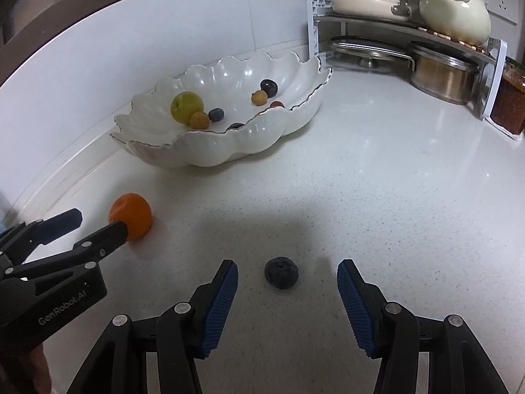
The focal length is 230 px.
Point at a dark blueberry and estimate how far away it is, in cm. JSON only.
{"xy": [281, 271], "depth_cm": 13.9}
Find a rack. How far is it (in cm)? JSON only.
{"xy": [411, 28], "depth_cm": 26.3}
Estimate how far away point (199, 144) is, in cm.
16.4
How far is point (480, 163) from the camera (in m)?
0.210
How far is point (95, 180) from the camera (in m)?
0.254
